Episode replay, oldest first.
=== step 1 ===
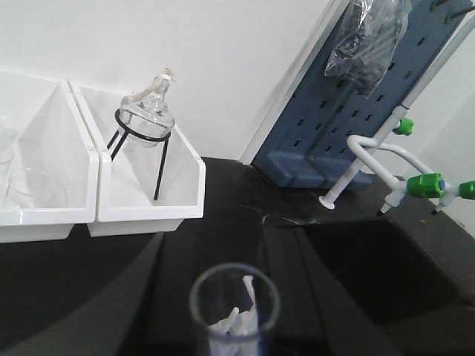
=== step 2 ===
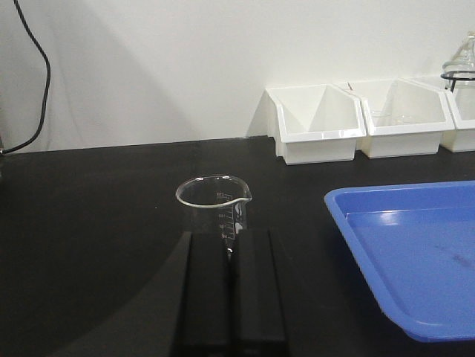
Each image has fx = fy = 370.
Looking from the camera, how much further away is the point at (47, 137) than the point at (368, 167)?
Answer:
By about 0.221 metres.
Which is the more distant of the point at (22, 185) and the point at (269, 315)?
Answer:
The point at (22, 185) is deeper.
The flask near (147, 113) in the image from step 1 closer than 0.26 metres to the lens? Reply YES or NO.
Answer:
NO
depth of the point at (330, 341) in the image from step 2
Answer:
Maybe 0.068 metres.
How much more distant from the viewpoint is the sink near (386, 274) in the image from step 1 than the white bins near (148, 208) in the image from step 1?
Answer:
About 0.503 metres.
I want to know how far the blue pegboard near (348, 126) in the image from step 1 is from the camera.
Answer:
Maybe 0.972 metres.
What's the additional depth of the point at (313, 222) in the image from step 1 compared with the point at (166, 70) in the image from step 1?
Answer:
About 0.312 metres further away.
